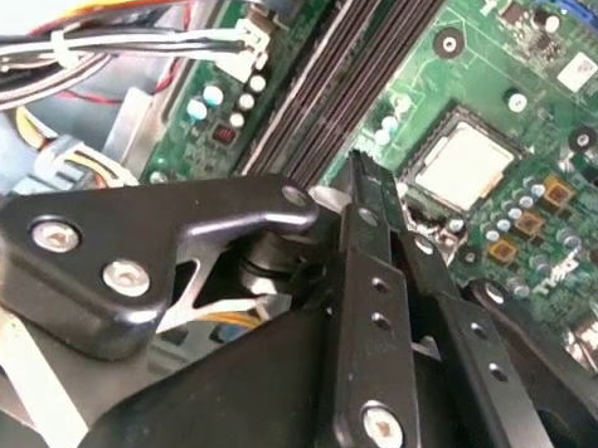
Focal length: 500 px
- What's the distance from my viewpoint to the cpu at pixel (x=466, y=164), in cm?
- 21.1 cm.
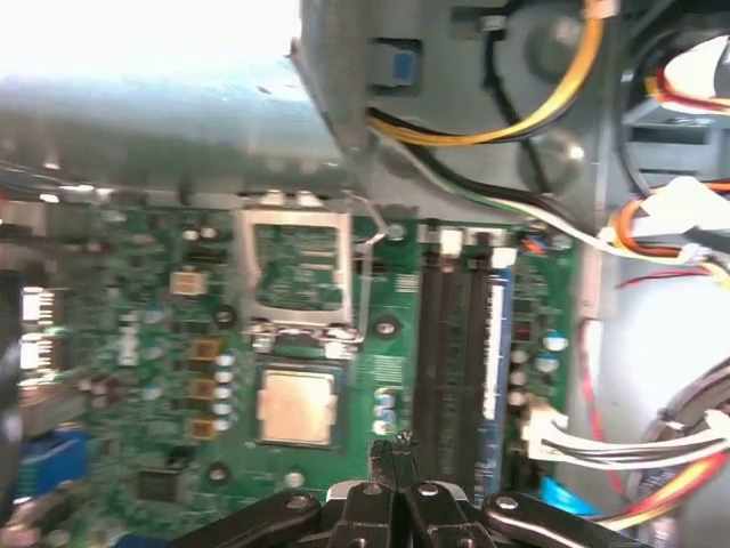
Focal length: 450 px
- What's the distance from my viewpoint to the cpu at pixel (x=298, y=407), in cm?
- 20.1 cm.
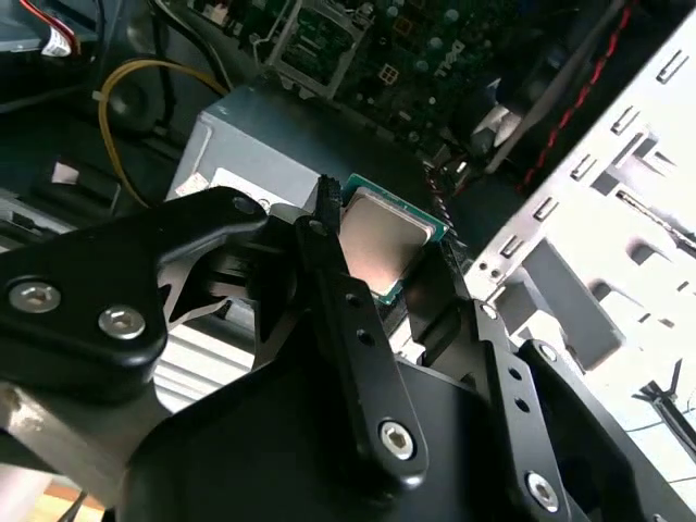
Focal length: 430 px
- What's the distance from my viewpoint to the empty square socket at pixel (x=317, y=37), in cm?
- 29.2 cm.
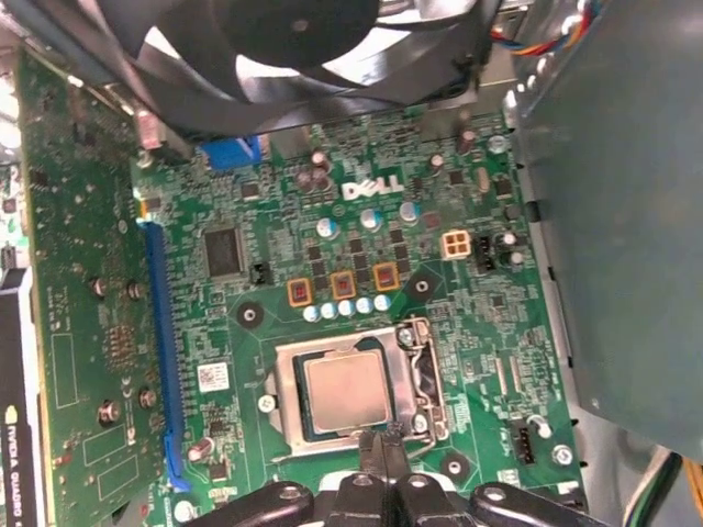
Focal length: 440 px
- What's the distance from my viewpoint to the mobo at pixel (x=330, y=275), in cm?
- 18.7 cm.
